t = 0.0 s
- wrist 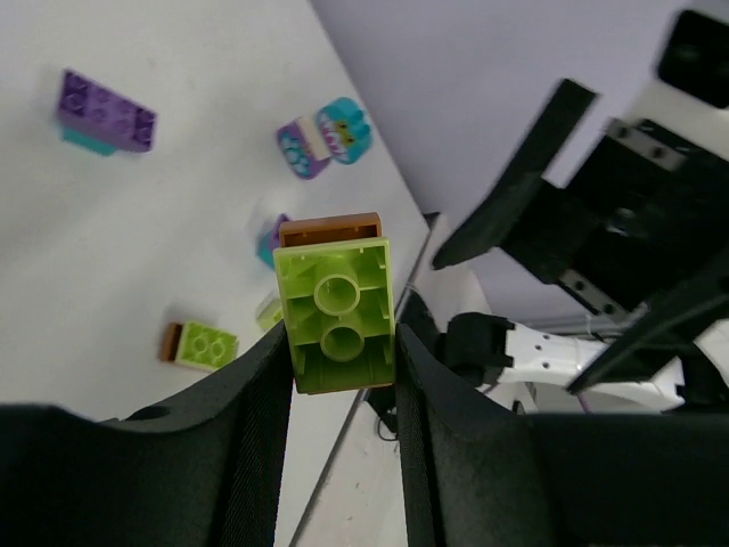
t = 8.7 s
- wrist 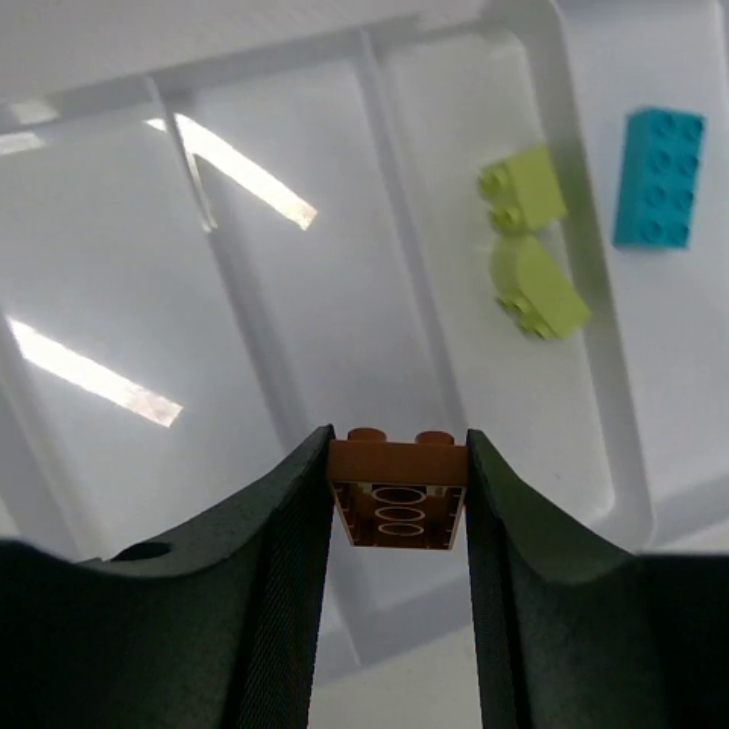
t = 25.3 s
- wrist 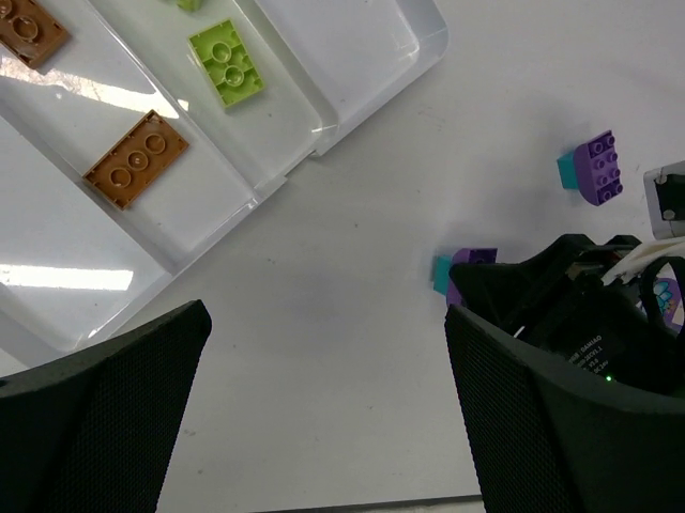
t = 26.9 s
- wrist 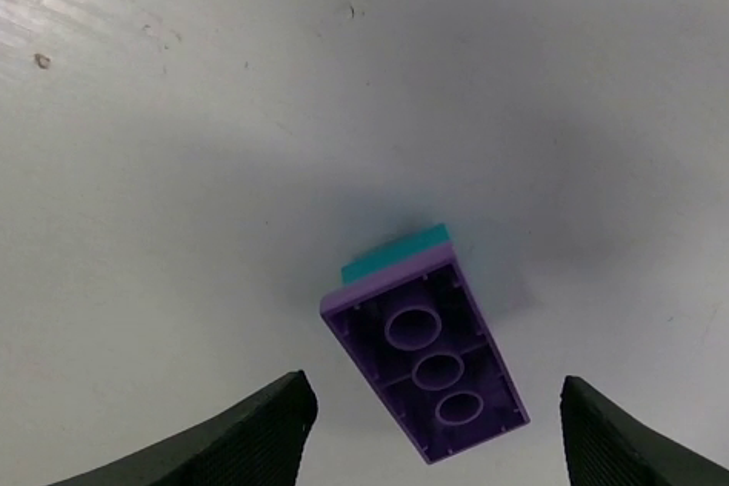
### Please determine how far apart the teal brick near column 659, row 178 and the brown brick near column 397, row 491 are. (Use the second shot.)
0.218 m

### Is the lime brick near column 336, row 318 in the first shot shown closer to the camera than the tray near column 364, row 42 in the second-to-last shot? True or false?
true

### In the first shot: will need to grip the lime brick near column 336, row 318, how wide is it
0.031 m

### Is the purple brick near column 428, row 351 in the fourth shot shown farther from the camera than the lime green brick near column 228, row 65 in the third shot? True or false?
false

